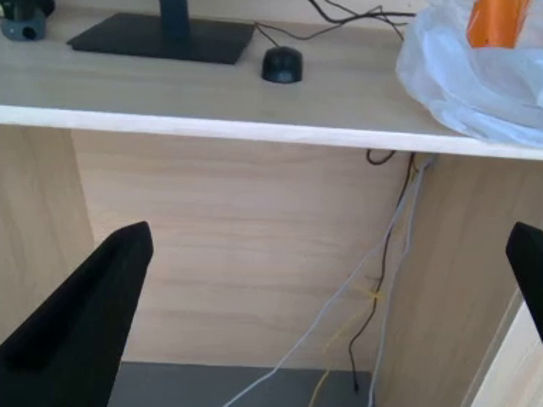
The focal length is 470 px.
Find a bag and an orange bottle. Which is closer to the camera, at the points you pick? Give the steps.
Bag: at (532, 96), depth ≈ 37.8 cm
Orange bottle: at (500, 27), depth ≈ 51.6 cm
Comparison: 37.8 < 51.6
Answer: bag
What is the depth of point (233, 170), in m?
0.977
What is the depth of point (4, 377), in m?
0.077
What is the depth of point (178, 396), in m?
1.276
